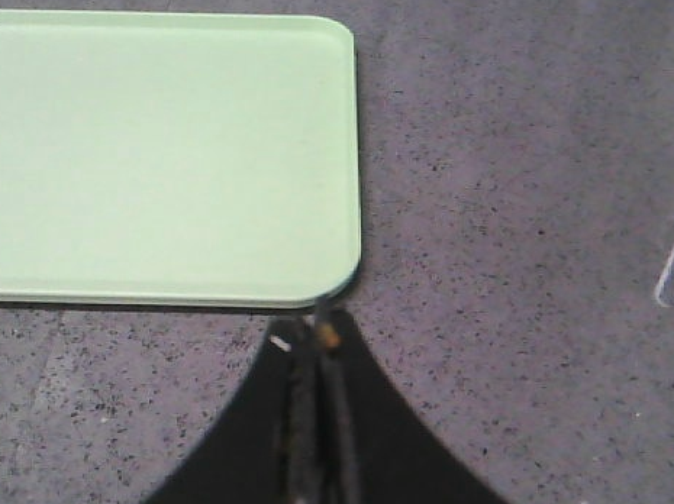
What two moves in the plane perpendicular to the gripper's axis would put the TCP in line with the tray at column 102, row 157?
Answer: Left: 11.9 centimeters, down: 6.5 centimeters
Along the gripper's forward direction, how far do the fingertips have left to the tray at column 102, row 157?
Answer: 29.4 centimeters
